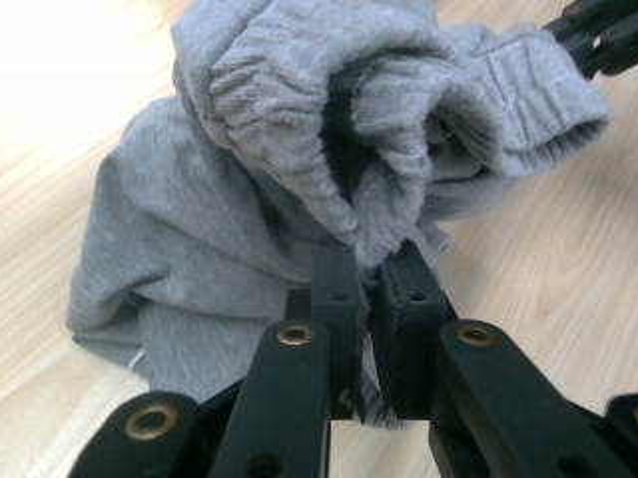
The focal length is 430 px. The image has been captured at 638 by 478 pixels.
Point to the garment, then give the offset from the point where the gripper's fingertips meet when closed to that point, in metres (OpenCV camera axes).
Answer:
(296, 170), offset (-0.014, -0.022, -0.023)

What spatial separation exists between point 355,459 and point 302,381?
0.172 metres

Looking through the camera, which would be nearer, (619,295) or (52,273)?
(52,273)

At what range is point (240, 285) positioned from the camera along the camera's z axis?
0.186 meters

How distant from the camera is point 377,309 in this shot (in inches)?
3.73

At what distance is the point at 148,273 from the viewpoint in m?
0.191

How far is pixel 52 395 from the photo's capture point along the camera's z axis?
204 mm

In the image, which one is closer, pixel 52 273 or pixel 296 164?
pixel 296 164

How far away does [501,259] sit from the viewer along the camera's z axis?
0.270 metres

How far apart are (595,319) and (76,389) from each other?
28.9cm

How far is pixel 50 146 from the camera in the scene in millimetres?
267

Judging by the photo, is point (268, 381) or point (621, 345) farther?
point (621, 345)

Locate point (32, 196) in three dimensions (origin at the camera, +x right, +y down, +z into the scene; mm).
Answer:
(-166, -25, 250)

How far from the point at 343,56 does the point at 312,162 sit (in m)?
0.022

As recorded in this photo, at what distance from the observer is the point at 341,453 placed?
0.209m

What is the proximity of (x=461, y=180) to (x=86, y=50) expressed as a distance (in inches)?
11.58

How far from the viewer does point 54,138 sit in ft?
0.886

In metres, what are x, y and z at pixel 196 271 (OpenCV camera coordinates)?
(-0.053, 0.014, 0.188)
